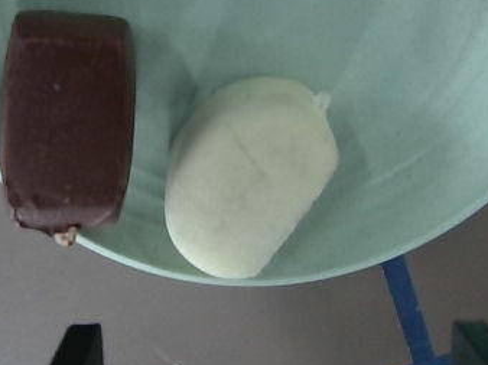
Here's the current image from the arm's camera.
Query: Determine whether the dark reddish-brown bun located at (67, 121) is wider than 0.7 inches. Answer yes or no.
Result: yes
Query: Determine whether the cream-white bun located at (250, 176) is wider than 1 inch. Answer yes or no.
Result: yes
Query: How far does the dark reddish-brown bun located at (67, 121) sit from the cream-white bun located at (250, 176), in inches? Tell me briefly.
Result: roughly 2.2 inches
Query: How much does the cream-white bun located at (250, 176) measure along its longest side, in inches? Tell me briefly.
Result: Somewhere around 2.7 inches.
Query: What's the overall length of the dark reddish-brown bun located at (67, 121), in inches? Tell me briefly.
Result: 2.5 inches.
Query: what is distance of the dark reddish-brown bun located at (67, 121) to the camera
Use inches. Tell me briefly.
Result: 7.1 inches from the camera.
